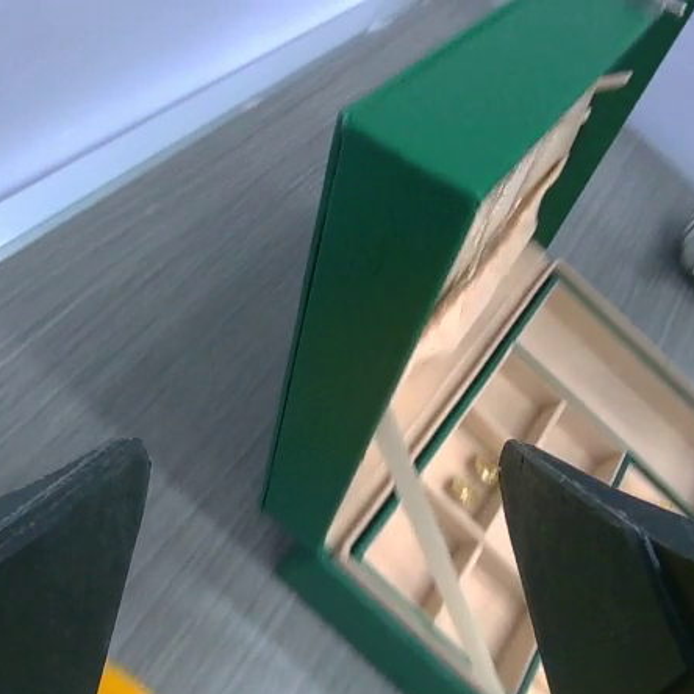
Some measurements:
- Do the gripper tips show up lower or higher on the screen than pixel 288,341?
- lower
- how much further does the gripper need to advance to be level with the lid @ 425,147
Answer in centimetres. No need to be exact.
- 2 centimeters
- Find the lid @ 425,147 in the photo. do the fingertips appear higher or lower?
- lower
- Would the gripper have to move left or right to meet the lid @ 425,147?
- right
